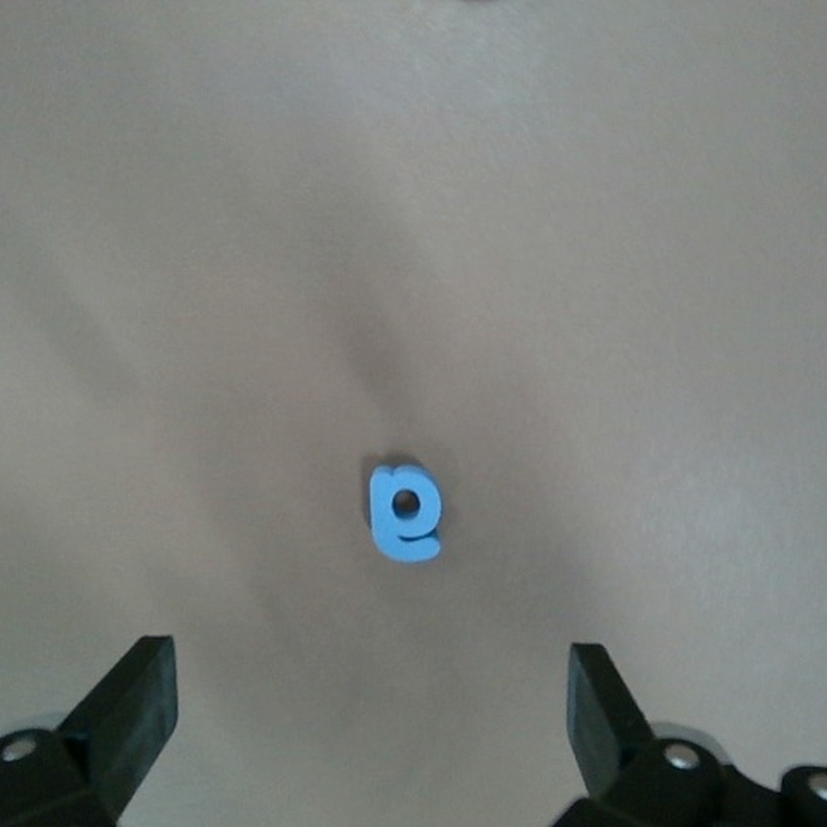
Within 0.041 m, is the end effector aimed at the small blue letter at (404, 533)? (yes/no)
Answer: yes
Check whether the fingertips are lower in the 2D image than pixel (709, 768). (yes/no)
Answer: No.
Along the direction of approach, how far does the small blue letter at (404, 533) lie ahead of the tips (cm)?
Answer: Projected onto the approach axis, the distance from the fingertips to the small blue letter at (404, 533) comes to 6 cm.
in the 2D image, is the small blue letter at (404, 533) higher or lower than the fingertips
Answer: In the 2D image, the small blue letter at (404, 533) appears higher than the fingertips.
